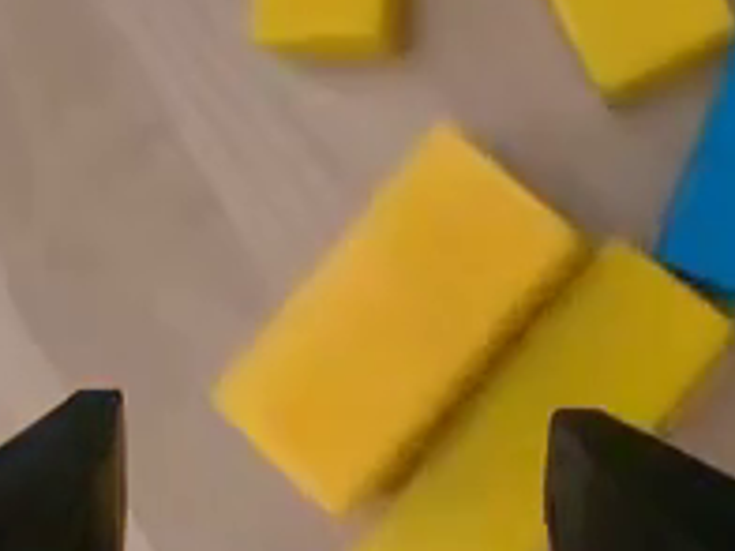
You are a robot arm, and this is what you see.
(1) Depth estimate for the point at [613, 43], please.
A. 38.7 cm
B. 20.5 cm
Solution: B
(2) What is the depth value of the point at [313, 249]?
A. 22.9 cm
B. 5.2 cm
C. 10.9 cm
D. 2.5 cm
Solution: A
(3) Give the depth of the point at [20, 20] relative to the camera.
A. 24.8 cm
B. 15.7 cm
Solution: A
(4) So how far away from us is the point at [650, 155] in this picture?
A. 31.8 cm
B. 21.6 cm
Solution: B
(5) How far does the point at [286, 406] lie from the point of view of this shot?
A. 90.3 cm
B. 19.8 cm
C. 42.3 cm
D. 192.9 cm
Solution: B
